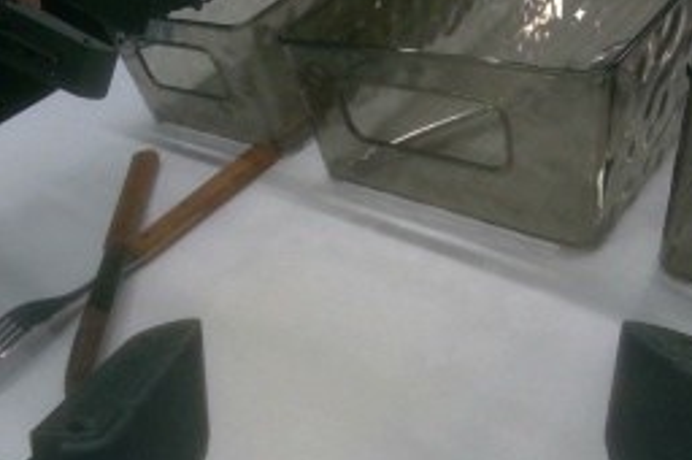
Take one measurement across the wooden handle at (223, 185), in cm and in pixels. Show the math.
Actual size: about 10.1 cm
Edge pixels: (133, 255), (275, 146)
Apparent size = sqrt((275 - 133)^2 + (255 - 146)^2) = 179 px
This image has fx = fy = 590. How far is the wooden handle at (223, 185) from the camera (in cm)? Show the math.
Depth = focal length * actual size / apparent size = 590 * 10.1 / 179 = 33.3 cm
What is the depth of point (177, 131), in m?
0.398
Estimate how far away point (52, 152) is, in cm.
42.5
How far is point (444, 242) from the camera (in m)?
0.259
